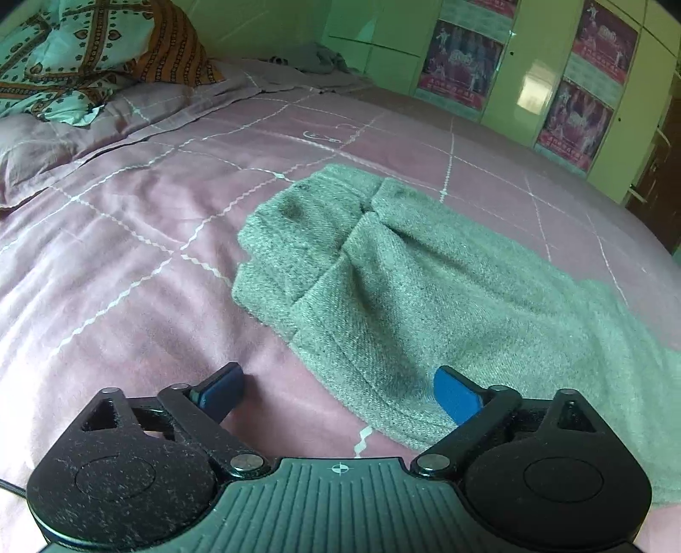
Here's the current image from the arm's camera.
[request] Calculate the distance from the point at (x=155, y=147) to the point at (x=570, y=368).
A. 31.6 in B. 17.5 in
[reply] B. 17.5 in
[request] Where along the depth axis is the point at (x=557, y=462), counting from the camera?
A. 2.0 in B. 3.0 in
[reply] A. 2.0 in
[request] Which of these is closer to the viewer: the point at (x=159, y=285) or the point at (x=356, y=323)?
A. the point at (x=356, y=323) B. the point at (x=159, y=285)
[reply] A. the point at (x=356, y=323)
[request] For this image, determine the depth of the point at (x=115, y=306).
A. 5.6 in B. 2.5 in C. 3.7 in D. 8.4 in
[reply] A. 5.6 in
[request] I'd like to know the distance between the point at (x=557, y=462) and the point at (x=393, y=518).
A. 0.7 in B. 0.4 in C. 1.5 in
[reply] C. 1.5 in
[request] distance camera the point at (x=393, y=518)
A. 0.6 in B. 1.1 in C. 1.8 in D. 0.4 in
[reply] C. 1.8 in
